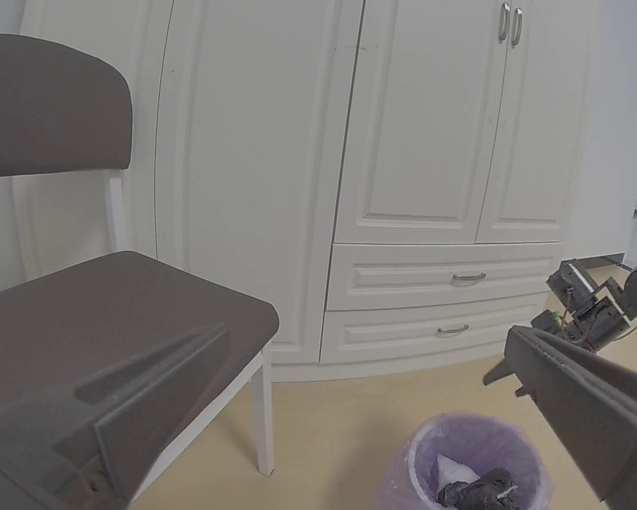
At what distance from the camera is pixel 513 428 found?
47.0 centimetres

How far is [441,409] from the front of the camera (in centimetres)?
80.9

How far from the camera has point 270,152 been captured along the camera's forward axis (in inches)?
24.19

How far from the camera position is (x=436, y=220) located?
2.411 ft

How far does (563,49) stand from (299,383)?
125.5cm

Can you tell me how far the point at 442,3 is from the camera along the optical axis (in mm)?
505

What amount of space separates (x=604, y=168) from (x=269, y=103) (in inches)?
83.24

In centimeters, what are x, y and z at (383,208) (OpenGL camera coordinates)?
(15.2, 10.7, -70.0)

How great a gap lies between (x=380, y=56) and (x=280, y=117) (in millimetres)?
254

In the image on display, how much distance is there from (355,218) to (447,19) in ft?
1.722

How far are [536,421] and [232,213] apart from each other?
99.1 centimetres

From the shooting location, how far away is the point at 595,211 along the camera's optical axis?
151.1cm

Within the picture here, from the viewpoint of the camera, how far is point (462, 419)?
51.3 cm

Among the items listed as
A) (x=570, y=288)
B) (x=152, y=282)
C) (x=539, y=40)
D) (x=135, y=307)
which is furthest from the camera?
(x=539, y=40)

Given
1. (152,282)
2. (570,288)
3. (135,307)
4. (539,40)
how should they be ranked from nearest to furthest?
(570,288) < (135,307) < (152,282) < (539,40)

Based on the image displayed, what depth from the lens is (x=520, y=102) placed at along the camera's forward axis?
0.628 meters

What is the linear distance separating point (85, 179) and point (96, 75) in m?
0.257

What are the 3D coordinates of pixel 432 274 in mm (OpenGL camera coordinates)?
(300, -60, -791)

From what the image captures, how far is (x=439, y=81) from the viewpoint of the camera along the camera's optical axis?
23.10 inches

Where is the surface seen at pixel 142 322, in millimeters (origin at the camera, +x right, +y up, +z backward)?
(-233, -96, -389)

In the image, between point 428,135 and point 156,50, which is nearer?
point 156,50

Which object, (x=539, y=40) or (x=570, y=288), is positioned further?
(x=539, y=40)
